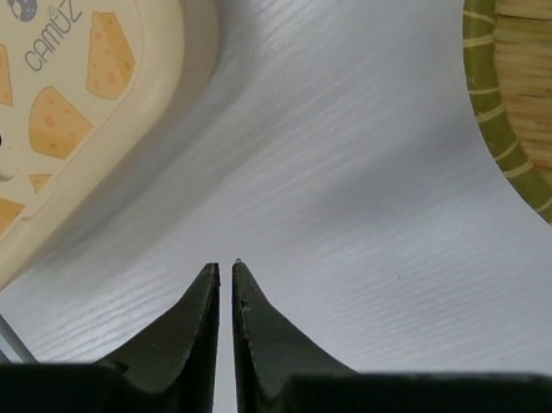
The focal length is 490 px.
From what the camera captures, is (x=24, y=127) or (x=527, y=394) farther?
(x=24, y=127)

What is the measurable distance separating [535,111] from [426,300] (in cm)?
8.7

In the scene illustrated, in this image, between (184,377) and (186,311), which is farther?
(186,311)

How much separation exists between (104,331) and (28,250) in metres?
0.087

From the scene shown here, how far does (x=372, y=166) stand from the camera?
0.195m

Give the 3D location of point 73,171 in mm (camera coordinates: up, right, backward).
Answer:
(12, -72, -168)

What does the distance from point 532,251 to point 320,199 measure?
83 mm

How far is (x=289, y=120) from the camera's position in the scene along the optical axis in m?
0.195

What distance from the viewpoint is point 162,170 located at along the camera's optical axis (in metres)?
0.214

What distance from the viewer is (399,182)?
19.5 cm

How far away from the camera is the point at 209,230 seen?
0.722 ft

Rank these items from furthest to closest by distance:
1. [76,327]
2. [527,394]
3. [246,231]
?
[76,327] > [246,231] > [527,394]

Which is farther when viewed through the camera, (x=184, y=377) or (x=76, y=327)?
(x=76, y=327)

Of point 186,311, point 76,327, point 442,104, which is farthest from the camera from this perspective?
point 76,327

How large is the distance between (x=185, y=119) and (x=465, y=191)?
11.4 cm

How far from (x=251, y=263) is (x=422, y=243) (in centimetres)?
7.3

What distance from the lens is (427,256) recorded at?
20.4 centimetres

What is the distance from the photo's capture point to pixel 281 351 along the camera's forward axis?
84 mm

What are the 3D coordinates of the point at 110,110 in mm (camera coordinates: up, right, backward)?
(32, -54, -157)

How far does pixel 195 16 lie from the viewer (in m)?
0.151

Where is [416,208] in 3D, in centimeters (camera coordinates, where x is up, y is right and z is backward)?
(-0.1, 5.5, -19.8)

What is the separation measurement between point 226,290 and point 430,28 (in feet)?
0.455

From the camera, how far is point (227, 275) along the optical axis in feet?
0.742
